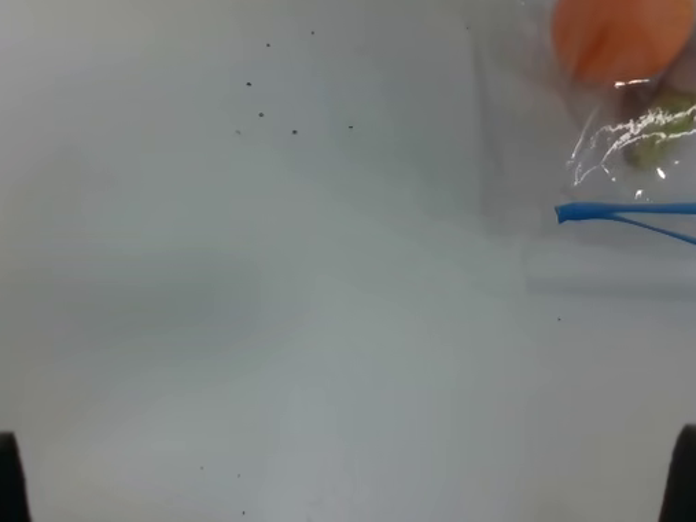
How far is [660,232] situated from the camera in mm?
434

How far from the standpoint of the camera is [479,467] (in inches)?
15.04

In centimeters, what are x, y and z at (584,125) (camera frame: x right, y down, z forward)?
(12.6, -7.2, 45.6)

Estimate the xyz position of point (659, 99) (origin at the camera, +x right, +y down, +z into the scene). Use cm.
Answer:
(16.6, -8.6, 45.9)

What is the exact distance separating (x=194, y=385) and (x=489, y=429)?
0.457 ft

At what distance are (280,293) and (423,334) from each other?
73 millimetres

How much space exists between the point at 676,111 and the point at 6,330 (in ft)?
1.182

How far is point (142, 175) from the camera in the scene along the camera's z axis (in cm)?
43.3

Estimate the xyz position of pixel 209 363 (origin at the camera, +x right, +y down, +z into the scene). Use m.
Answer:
(-0.066, 0.049, 0.395)

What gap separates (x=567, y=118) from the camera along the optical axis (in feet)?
1.503

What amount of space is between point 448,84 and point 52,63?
0.217 meters

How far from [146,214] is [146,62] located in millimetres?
93

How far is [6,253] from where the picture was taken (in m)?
0.412

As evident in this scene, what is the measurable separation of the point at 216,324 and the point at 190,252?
0.041 m

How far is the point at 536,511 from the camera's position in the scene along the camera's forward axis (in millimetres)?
376

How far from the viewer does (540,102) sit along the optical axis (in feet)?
1.513

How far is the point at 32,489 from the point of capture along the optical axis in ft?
1.208

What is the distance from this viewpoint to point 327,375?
395mm
